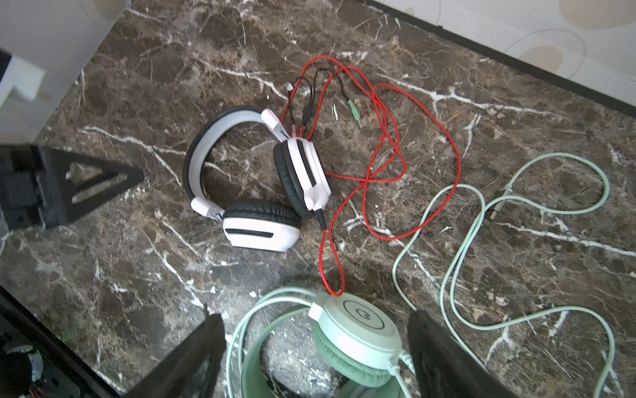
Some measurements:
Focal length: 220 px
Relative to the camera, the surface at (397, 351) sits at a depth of 0.229 m.
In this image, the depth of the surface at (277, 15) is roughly 0.405 m.
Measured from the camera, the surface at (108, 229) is 0.371 m away.
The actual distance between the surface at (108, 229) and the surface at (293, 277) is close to 0.321 m.
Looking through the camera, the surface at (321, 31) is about 0.391 m away.
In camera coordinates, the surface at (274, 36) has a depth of 0.399 m.
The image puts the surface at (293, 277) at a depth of 0.331 m.
